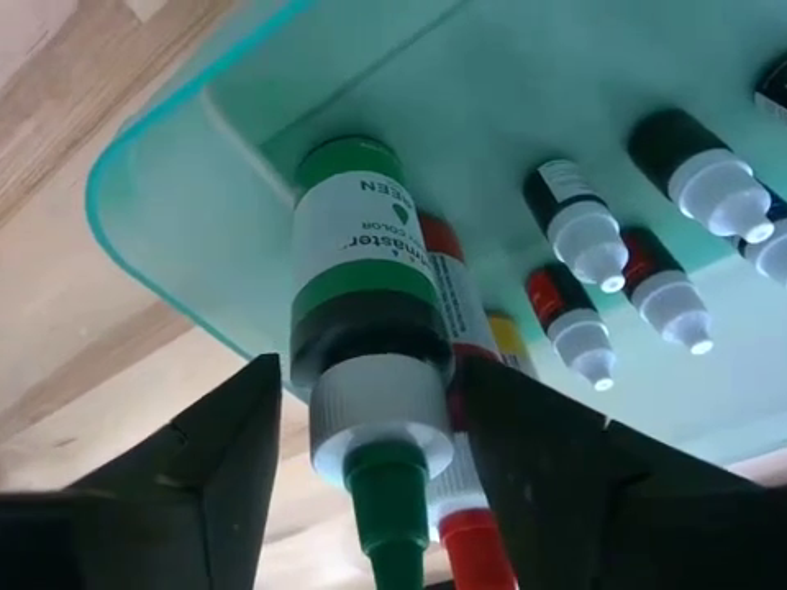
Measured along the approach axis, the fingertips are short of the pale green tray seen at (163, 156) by 7.1 centimeters.
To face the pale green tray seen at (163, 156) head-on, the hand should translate 6.2 centimeters to the left and 3.7 centimeters up.
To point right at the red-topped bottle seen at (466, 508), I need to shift 1.8 centimeters to the right and 2.8 centimeters down.
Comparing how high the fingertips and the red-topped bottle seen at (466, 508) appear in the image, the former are higher.
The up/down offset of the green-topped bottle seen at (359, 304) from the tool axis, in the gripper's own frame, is 1.7 centimeters up.
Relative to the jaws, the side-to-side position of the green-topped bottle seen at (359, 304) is 0.5 centimeters to the left.
